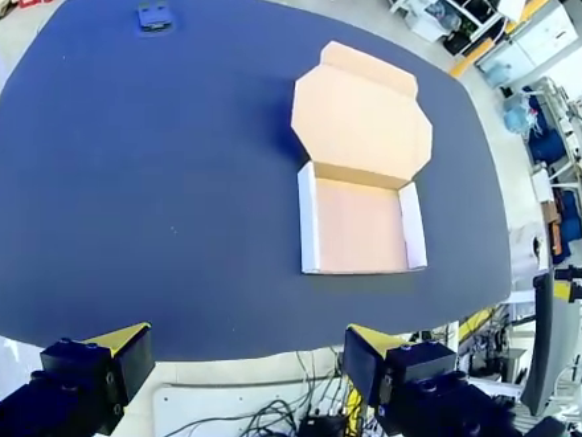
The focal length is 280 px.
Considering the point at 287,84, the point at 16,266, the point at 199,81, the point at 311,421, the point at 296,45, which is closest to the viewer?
the point at 16,266

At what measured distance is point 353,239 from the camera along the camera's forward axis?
0.400 meters

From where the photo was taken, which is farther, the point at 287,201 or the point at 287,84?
the point at 287,84

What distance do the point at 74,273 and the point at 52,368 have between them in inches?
10.89

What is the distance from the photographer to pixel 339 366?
3.529 ft

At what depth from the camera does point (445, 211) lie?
507 millimetres

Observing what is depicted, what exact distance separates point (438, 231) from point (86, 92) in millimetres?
649

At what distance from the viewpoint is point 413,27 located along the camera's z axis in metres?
2.292

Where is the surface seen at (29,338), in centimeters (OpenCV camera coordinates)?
(-31.6, 14.9, 20.6)

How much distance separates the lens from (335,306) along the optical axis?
369 mm

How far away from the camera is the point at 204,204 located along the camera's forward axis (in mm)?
337

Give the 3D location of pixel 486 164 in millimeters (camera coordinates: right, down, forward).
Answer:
(564, -154, 647)

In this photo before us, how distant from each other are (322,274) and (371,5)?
305.4cm

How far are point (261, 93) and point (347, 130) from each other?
0.495 ft

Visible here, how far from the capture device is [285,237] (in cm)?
36.5

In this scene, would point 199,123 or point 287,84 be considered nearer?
point 199,123

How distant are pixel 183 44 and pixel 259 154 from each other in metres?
0.251

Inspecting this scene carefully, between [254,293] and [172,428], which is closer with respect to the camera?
[254,293]

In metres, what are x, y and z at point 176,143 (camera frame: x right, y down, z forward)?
(-0.150, -0.102, 0.342)

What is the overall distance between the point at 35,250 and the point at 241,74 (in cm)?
40.3

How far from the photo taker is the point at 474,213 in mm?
555

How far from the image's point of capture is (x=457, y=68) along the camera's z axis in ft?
2.959

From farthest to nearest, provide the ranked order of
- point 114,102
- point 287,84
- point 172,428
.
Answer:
point 172,428 → point 287,84 → point 114,102
